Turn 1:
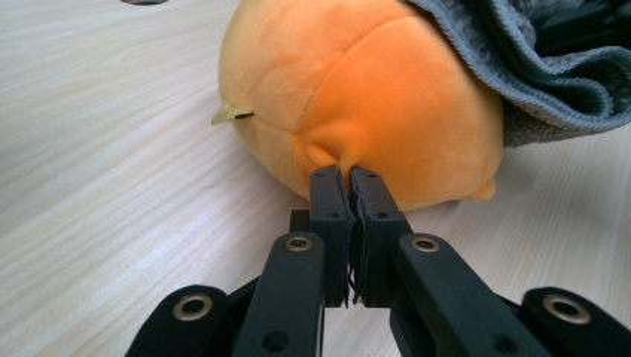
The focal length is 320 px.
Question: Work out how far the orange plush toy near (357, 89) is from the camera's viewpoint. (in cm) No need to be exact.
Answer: 11 cm

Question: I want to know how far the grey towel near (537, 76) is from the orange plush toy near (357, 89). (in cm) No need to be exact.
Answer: 7 cm

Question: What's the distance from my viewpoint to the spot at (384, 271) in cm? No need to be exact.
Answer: 8 cm

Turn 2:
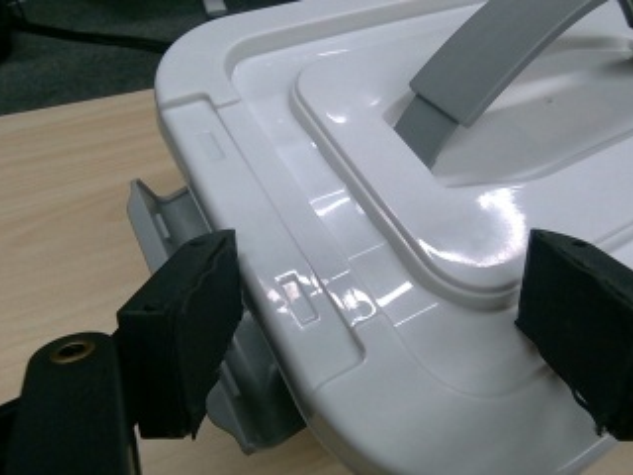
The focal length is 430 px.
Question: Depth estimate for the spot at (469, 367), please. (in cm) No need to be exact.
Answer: 9 cm

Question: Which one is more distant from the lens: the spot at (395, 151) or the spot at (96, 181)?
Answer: The spot at (96, 181)

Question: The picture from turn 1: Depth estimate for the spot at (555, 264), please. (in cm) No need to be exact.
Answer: 18 cm

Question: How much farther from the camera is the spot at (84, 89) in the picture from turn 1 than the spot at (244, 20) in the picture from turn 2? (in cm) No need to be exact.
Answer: 4 cm

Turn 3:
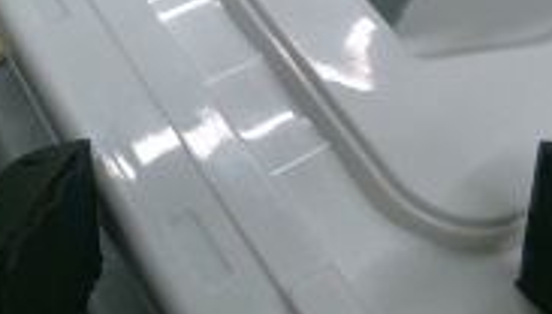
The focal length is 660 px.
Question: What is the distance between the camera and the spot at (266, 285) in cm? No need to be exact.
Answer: 9 cm

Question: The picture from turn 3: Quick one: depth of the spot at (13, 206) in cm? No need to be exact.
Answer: 7 cm

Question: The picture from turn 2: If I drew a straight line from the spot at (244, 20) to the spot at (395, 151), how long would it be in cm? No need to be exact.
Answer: 8 cm

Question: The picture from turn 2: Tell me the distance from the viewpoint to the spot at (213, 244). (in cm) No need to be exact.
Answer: 9 cm

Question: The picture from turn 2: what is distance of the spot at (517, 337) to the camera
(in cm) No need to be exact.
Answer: 9 cm

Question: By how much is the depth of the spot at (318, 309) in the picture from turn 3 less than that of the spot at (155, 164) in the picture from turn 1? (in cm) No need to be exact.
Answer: 9 cm

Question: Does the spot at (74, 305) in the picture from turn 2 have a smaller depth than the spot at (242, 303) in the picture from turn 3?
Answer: No

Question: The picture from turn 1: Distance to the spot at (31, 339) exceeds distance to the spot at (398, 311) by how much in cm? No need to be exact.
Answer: 4 cm

